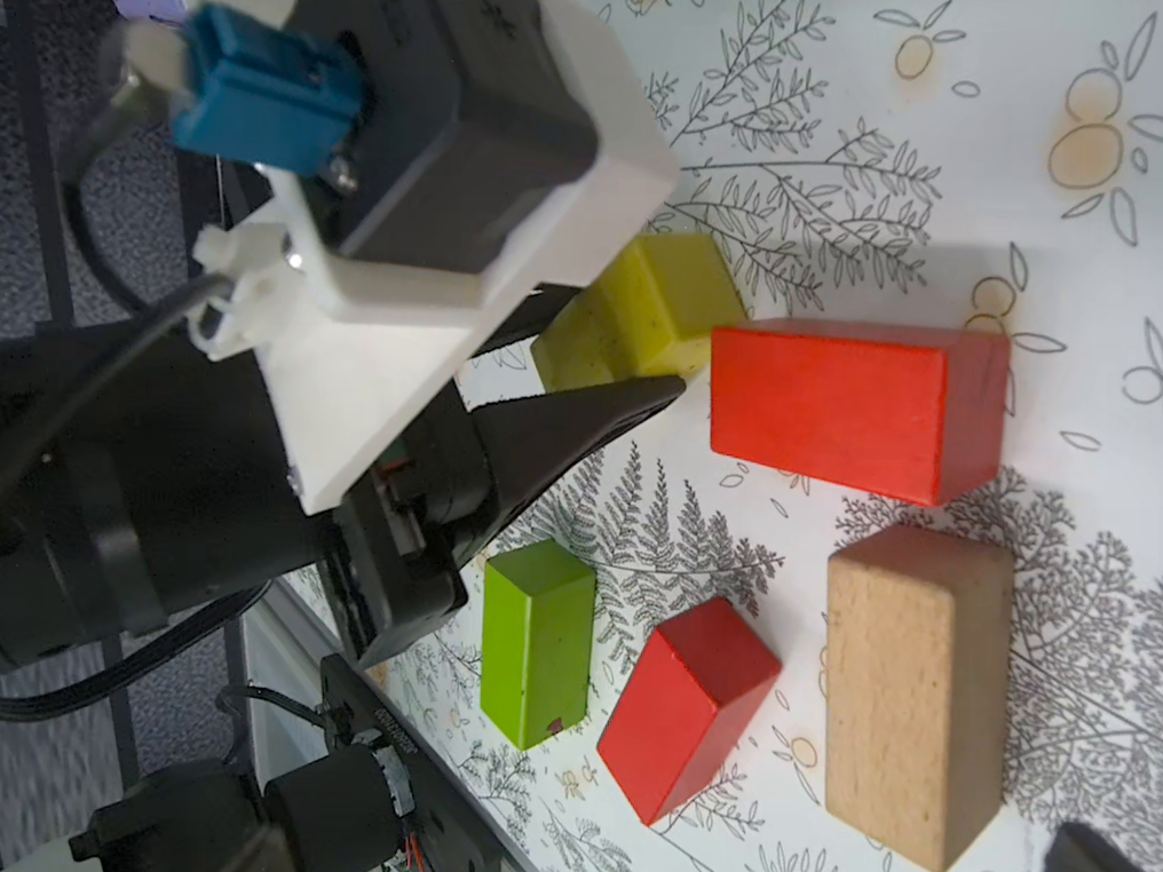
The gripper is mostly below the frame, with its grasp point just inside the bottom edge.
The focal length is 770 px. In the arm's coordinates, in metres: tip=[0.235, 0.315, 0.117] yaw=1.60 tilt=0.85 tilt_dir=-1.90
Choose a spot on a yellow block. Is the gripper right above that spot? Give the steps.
Yellow block: pixel (641, 320)
Spot straight below the gripper: (964, 652)
Error right in the image ≈ -0.090 m
Error up in the image ≈ 0.055 m
Image right, in the arm's axes = (cos(yaw), sin(yaw)) = (cos(1.60), sin(1.60)) = (-0.029, 1.000)
Image up, in the arm's axes = (-sin(yaw), cos(yaw)) = (-1.000, -0.029)
Move = error right × image right + error up × image up = -0.090 × (-0.029, 1.000) + 0.055 × (-1.000, -0.029) = (-0.052, -0.092) m
Goal = tip + move = (0.235, 0.315) + (-0.052, -0.092) = (0.183, 0.223) m
Length of the move = √((-0.052)² + (-0.092)²) = 0.106 m
Lined up (within 0.02 m)? 0.106 ≥ 0.02, so no
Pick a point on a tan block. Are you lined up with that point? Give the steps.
Tan block: pixel (916, 587)
Spot straight below the gripper: (964, 652)
Error right in the image ≈ -0.010 m
Error up in the image ≈ 0.010 m
Image right, in the arm's axes = (cos(yaw), sin(yaw)) = (cos(1.60), sin(1.60)) = (-0.029, 1.000)
Image up, in the arm's axes = (-sin(yaw), cos(yaw)) = (-1.000, -0.029)
Move = error right × image right + error up × image up = -0.010 × (-0.029, 1.000) + 0.010 × (-1.000, -0.029) = (-0.010, -0.010) m
Goal = tip + move = (0.235, 0.315) + (-0.010, -0.010) = (0.225, 0.305) m
Length of the move = √((-0.010)² + (-0.010)²) = 0.014 m
Lined up (within 0.02 m)? 0.014 < 0.02, so yes
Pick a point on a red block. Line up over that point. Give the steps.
Red block: pixel (870, 406)
Spot straight below the gripper: (964, 652)
Error right in the image ≈ -0.021 m
Error up in the image ≈ 0.043 m
Image right, in the arm's axes = (cos(yaw), sin(yaw)) = (cos(1.60), sin(1.60)) = (-0.029, 1.000)
Image up, in the arm's axes = (-sin(yaw), cos(yaw)) = (-1.000, -0.029)
Move = error right × image right + error up × image up = -0.021 × (-0.029, 1.000) + 0.043 × (-1.000, -0.029) = (-0.042, -0.022) m
Goal = tip + move = (0.235, 0.315) + (-0.042, -0.022) = (0.193, 0.293) m
Length of the move = √((-0.042)² + (-0.022)²) = 0.047 m
Already lined up (within 0.02 m)? 0.047 ≥ 0.02, so no
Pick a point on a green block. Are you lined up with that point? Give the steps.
Green block: pixel (535, 673)
Spot straight below the gripper: (964, 652)
Error right in the image ≈ -0.151 m
Error up in the image ≈ -0.064 m
Image right, in the arm's axes = (cos(yaw), sin(yaw)) = (cos(1.60), sin(1.60)) = (-0.029, 1.000)
Image up, in the arm's axes = (-sin(yaw), cos(yaw)) = (-1.000, -0.029)
Move = error right × image right + error up × image up = -0.151 × (-0.029, 1.000) + (-0.064) × (-1.000, -0.029) = (0.068, -0.149) m
Goal = tip + move = (0.235, 0.315) + (0.068, -0.149) = (0.303, 0.166) m
Length of the move = √(0.068² + (-0.149)²) = 0.164 m
Lined up (within 0.02 m)? 0.164 ≥ 0.02, so no
